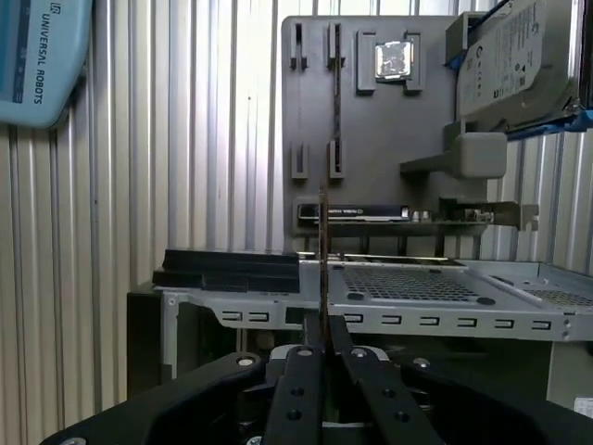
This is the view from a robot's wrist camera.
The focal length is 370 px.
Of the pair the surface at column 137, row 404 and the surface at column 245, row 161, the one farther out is the surface at column 245, row 161.
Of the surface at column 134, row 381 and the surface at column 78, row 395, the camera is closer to the surface at column 134, row 381.
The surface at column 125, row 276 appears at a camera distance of 376 millimetres.
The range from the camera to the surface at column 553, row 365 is 230 millimetres.
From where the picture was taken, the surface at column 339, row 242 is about 377 millimetres away.
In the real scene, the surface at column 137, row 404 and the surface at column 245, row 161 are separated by 300 millimetres, point to point.
